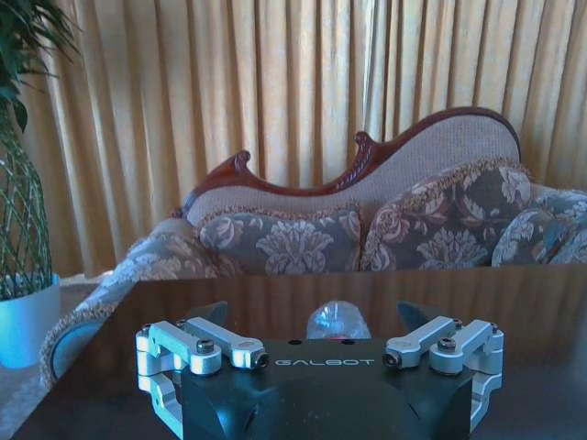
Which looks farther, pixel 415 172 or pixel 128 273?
pixel 415 172

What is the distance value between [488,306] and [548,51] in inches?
96.67

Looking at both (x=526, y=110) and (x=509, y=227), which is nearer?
(x=509, y=227)

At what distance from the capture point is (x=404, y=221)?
149.1 centimetres

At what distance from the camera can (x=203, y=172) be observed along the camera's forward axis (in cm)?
219.4

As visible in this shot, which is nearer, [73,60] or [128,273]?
[128,273]

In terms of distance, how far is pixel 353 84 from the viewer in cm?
210.7

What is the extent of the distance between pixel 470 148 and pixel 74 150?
6.965 ft

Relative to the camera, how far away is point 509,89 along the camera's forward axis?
2.23m

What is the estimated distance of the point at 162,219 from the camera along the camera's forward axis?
2.28 meters

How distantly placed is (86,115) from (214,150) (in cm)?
73.3

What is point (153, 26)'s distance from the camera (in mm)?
1946

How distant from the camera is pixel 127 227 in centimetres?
223.8

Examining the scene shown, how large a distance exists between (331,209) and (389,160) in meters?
0.40

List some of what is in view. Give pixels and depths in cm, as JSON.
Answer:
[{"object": "bottle", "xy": [338, 321], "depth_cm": 35.1}]

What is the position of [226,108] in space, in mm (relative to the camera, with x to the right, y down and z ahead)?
(-398, -678, 2099)

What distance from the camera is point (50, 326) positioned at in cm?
165.9

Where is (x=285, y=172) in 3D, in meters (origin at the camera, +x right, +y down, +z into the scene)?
(-0.054, -0.320, 2.217)
